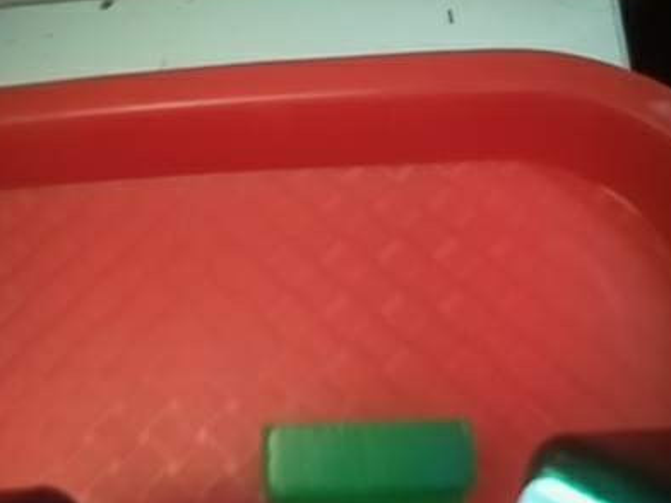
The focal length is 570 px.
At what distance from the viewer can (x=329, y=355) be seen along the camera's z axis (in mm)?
116

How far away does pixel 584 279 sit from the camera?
0.393 feet

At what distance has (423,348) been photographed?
0.379 feet

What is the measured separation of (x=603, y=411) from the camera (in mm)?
109

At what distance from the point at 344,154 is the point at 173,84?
40 mm

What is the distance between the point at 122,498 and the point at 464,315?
7.9 cm

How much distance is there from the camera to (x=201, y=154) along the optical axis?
0.422 feet

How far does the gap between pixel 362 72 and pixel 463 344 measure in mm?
60

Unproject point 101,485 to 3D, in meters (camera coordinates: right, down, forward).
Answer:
(-0.048, 0.047, 0.108)

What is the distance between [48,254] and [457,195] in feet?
0.31

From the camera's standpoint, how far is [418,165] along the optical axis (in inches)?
5.16

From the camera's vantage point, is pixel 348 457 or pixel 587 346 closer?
pixel 348 457

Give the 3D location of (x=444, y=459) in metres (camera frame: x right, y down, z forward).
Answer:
(0.015, 0.029, 0.077)

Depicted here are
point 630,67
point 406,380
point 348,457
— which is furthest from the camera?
point 630,67

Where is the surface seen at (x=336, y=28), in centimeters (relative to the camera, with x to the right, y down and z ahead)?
(0.0, -5.8, 15.3)

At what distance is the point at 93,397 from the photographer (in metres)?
0.11

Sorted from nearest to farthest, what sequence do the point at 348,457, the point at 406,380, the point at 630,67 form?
the point at 348,457 < the point at 406,380 < the point at 630,67

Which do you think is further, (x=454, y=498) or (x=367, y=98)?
(x=367, y=98)

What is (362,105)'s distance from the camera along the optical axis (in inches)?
4.79

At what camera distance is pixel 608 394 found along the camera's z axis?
111 mm

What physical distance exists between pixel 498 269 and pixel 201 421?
0.230 feet

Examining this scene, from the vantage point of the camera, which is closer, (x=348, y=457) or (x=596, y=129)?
(x=348, y=457)
